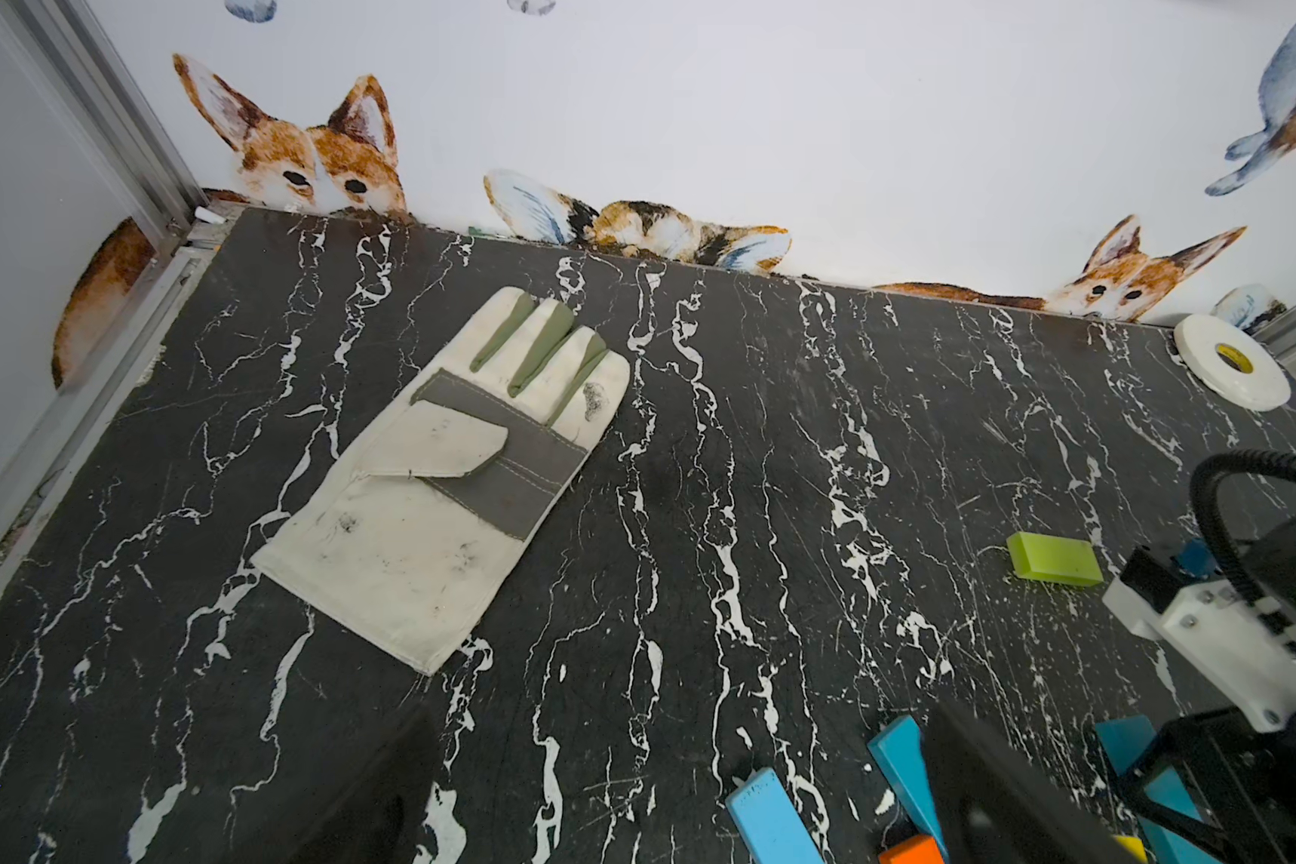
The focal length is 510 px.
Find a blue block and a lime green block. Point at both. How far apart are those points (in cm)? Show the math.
Blue block: pixel (760, 806), depth ≈ 26.1 cm
Lime green block: pixel (1051, 558), depth ≈ 37.5 cm
Offset across the image ≈ 25.3 cm
Depth offset = 37.5 − 26.1 = 11.4 cm
Distance = √(offset across the image² + depth offset²) = √(25.3² + 11.4²) = 27.7 cm
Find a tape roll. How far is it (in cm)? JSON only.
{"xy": [1227, 360], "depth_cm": 56.6}
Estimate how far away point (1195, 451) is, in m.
0.487
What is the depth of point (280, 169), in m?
0.429
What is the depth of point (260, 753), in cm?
24.6
